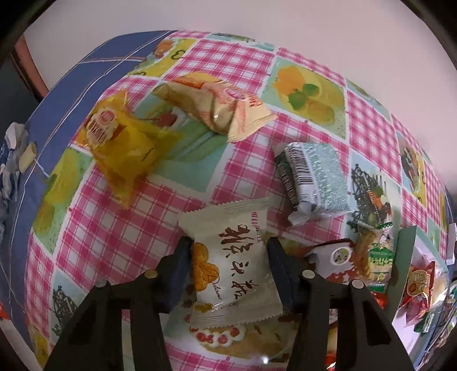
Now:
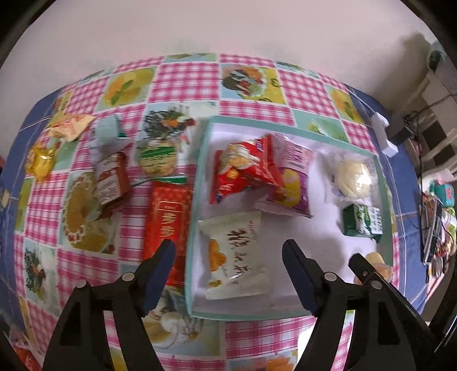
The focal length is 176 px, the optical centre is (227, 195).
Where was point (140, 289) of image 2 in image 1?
on the gripper
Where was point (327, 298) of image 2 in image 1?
on the gripper
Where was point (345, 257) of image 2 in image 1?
out of view
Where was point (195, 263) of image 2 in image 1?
out of view
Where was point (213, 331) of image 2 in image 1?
out of view
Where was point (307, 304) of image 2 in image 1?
on the gripper
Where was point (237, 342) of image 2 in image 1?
out of view
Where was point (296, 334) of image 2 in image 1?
out of view
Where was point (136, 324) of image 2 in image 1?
on the gripper
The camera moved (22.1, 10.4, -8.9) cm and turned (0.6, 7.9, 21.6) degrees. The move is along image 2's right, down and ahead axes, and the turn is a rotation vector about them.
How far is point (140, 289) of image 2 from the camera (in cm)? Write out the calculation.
In image 1: it moves with the camera, so can't triangulate
Depth ~ 6.4 cm
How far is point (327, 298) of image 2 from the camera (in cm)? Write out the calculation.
In image 1: it moves with the camera, so can't triangulate
Depth ~ 5.7 cm
